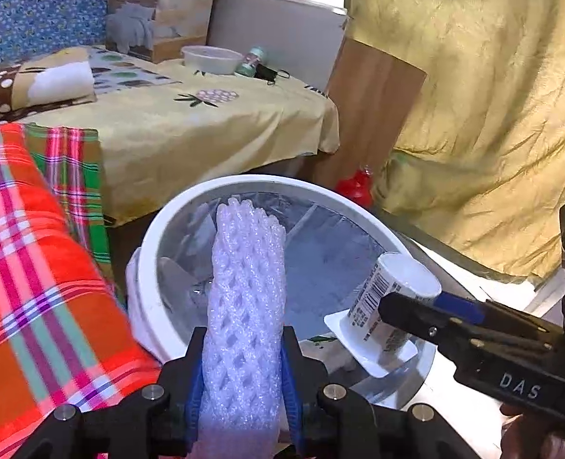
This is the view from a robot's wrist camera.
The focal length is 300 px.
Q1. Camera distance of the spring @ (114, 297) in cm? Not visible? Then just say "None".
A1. None

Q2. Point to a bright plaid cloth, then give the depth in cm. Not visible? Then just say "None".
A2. (9, 282), 12.0 cm

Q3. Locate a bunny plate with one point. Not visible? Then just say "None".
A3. None

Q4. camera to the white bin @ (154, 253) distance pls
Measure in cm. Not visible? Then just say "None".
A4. Around 18.2 cm

